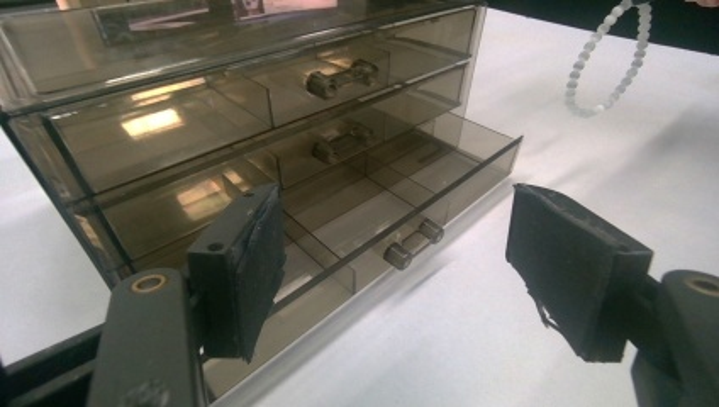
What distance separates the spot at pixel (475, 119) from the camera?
328 millimeters
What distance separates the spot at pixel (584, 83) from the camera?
396 millimeters
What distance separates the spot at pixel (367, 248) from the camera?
165 millimeters
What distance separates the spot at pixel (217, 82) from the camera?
135 millimeters
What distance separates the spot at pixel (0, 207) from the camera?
228 millimeters
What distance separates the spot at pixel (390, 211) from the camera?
227 millimeters
